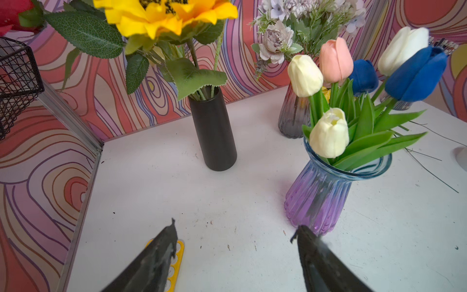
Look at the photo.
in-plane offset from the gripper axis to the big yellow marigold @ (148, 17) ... left by 0.049 meters, up by 0.106 meters
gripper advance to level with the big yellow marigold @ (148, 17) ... 0.051 meters
